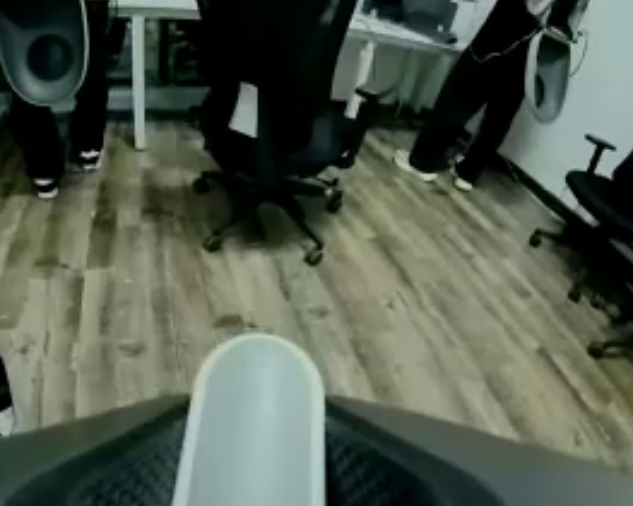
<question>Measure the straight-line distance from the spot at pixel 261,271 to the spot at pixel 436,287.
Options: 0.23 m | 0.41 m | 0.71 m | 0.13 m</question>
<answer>0.71 m</answer>
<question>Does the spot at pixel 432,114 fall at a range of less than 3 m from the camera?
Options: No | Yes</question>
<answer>Yes</answer>
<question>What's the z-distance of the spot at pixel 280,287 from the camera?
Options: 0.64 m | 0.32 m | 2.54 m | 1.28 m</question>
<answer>1.28 m</answer>
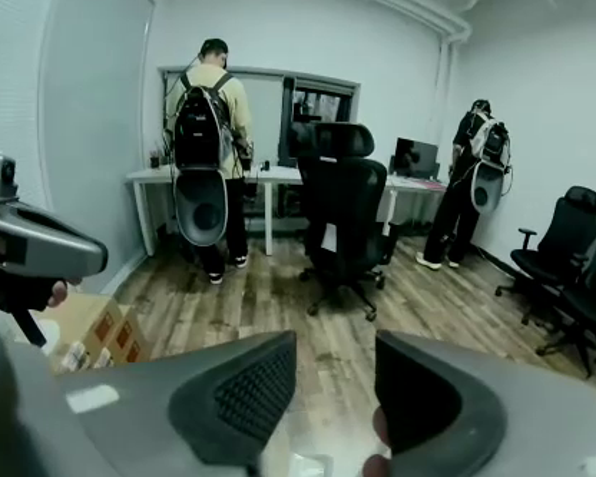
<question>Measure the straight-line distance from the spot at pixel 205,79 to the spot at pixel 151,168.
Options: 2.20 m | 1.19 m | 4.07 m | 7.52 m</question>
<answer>1.19 m</answer>
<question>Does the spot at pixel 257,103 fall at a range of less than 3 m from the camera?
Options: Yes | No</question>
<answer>Yes</answer>
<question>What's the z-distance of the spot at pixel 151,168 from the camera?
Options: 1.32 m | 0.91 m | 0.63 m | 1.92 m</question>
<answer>1.92 m</answer>
